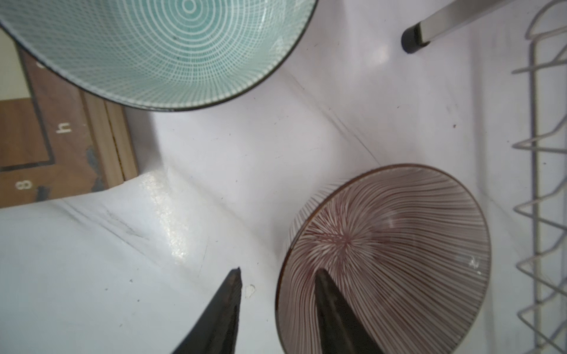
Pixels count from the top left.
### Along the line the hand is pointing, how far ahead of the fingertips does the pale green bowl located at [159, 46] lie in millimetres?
~65 millimetres

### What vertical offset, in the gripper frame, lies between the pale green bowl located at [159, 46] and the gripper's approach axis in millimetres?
up 94 millimetres

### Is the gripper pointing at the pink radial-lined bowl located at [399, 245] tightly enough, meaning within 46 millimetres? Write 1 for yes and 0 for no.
0

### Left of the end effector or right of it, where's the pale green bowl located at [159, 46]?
left

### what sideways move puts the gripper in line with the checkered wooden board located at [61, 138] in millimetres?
left 95 millimetres

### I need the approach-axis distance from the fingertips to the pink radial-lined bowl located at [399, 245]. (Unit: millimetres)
~37 millimetres

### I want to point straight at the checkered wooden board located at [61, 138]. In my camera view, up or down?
up

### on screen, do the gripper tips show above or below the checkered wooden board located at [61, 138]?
below

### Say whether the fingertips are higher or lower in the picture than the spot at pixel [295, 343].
higher

